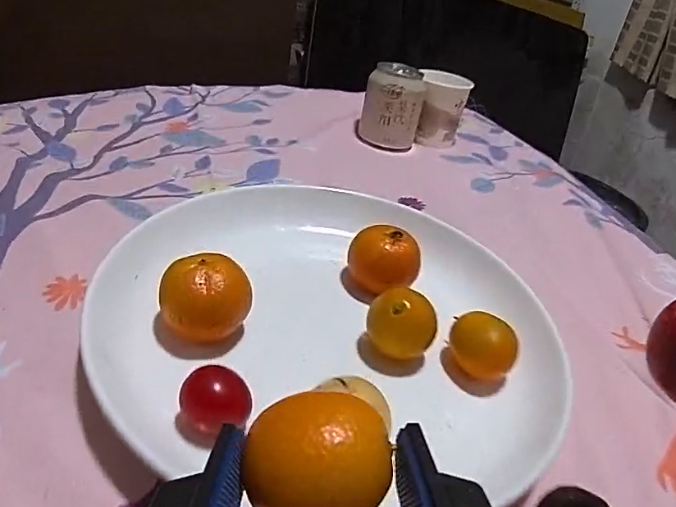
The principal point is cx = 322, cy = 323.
x, y, z in inches of the mandarin relative to the camera (x right, y up, z backward)?
(-2.2, 0.3, -9.3)
